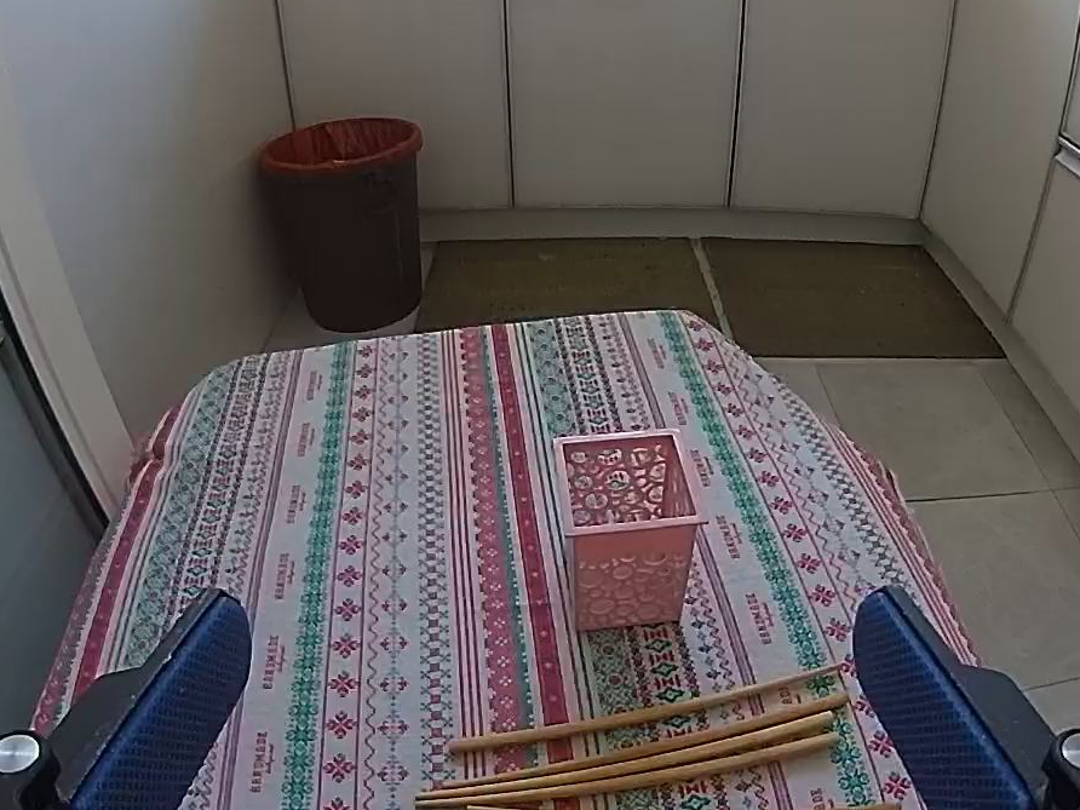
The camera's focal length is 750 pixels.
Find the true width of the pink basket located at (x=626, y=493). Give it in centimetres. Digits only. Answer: 7.5
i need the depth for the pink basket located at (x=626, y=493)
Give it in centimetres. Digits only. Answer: 45.9
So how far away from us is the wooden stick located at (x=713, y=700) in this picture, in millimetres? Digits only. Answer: 399
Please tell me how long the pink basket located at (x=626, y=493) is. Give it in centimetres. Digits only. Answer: 11.7
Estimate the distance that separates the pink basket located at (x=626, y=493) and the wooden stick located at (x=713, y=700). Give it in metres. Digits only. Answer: 0.138
